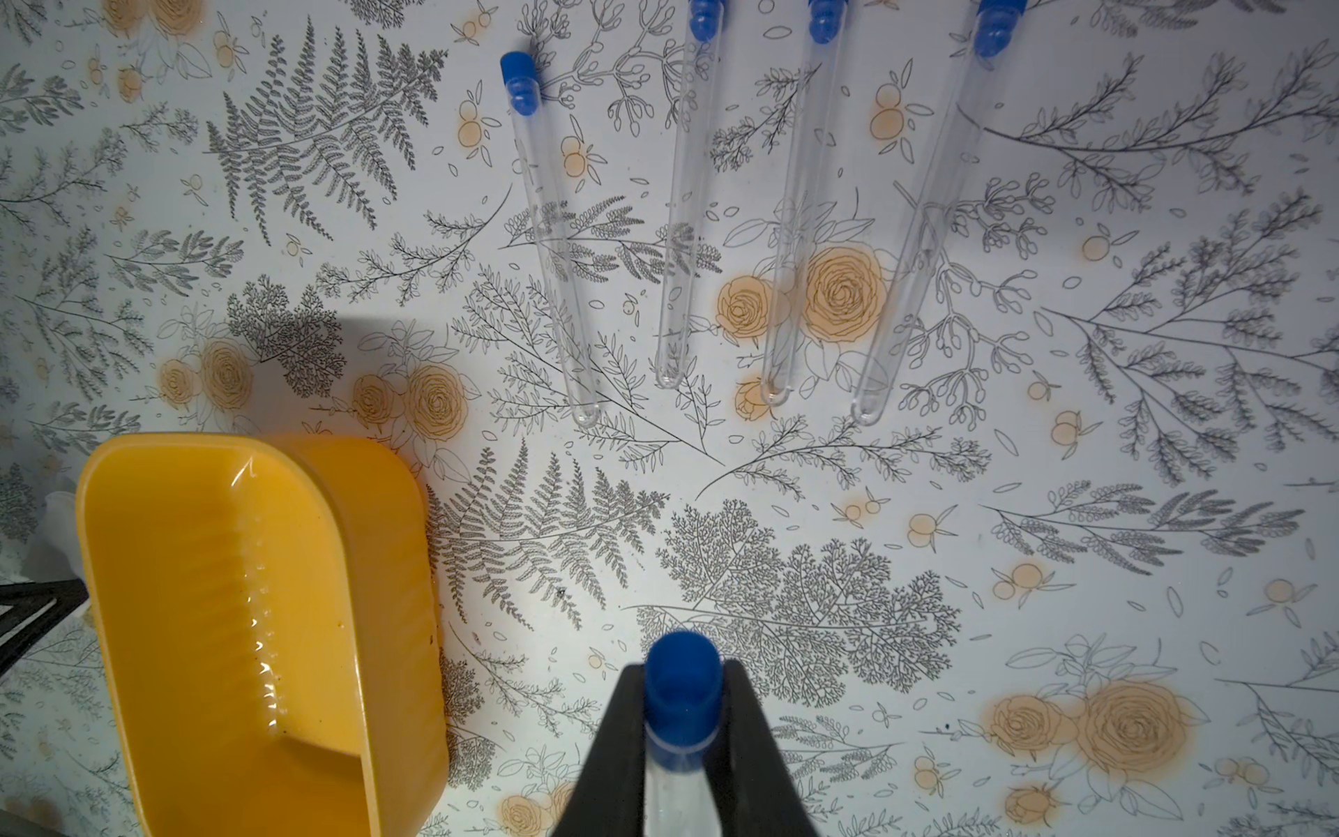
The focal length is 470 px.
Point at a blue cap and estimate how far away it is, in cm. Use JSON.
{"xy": [685, 681], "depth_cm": 8.2}
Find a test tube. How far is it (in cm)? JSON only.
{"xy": [518, 65], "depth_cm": 20.9}
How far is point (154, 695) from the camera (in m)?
0.26
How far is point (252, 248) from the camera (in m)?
0.27
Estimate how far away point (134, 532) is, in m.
0.25
